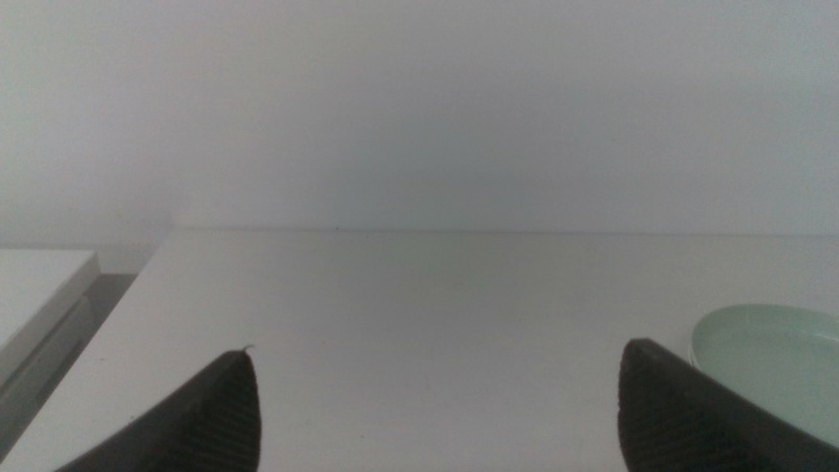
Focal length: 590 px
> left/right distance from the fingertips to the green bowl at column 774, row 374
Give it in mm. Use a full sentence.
Measured left/right from the fingertips, the green bowl at column 774, row 374 sits 253 millimeters to the right.
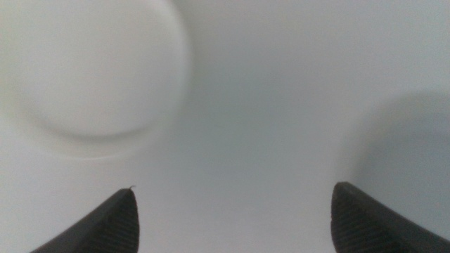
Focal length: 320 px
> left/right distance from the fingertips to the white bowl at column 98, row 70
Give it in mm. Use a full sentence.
Measured left/right from the fingertips, the white bowl at column 98, row 70 sits 124 millimeters to the left.
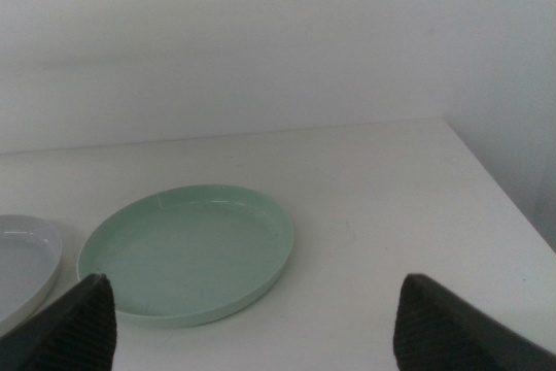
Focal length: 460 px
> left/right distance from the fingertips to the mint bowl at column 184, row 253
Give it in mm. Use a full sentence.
Measured left/right from the fingertips, the mint bowl at column 184, row 253 sits 46 millimeters to the left.
